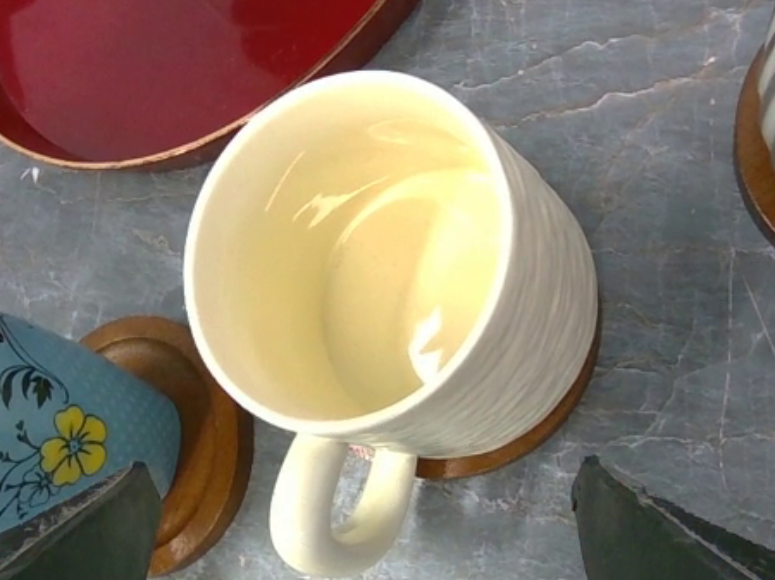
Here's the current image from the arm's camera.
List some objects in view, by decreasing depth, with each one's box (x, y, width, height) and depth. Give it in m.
- brown wooden coaster: [81, 317, 172, 260]; 0.289 m
- cream ceramic mug: [184, 71, 414, 506]; 0.262 m
- brown wooden coaster: [417, 315, 186, 165]; 0.257 m

